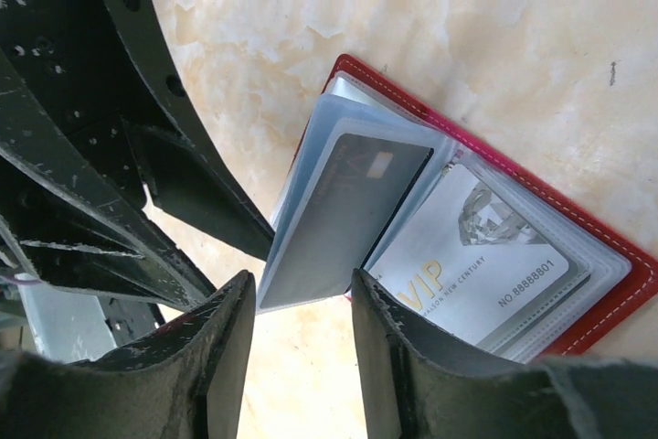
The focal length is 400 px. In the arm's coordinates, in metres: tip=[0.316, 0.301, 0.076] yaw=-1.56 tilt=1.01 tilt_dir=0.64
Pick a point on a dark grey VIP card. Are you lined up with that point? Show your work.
Dark grey VIP card: at (374, 166)
Spot straight below the gripper: (376, 258)
Offset right in the picture ≈ 0.015 m
Offset up in the picture ≈ 0.041 m
Picture right, in the arm's axes = (cos(yaw), sin(yaw)) = (cos(-1.56), sin(-1.56)) = (0.011, -1.000)
Picture up, in the arm's axes = (-sin(yaw), cos(yaw)) = (1.000, 0.011)
Move = offset right × picture right + offset up × picture up = 0.015 × (0.011, -1.000) + 0.041 × (1.000, 0.011) = (0.041, -0.015) m
Goal = tip + move = (0.316, 0.301) + (0.041, -0.015) = (0.357, 0.286) m
Length of the move = √(0.041² + (-0.015)²) = 0.044 m
Lined up (within 0.02 m)? 0.044 ≥ 0.02, so no
